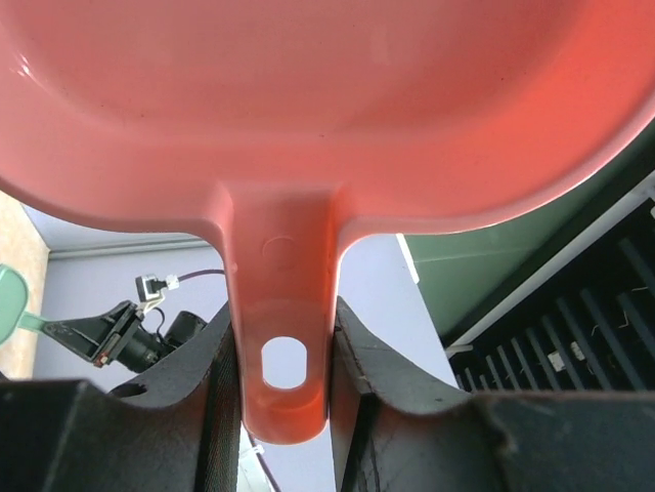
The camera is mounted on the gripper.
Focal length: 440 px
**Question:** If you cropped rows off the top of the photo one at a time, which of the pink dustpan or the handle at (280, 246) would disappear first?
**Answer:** the pink dustpan

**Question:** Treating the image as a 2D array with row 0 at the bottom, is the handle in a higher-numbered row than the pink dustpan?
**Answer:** no

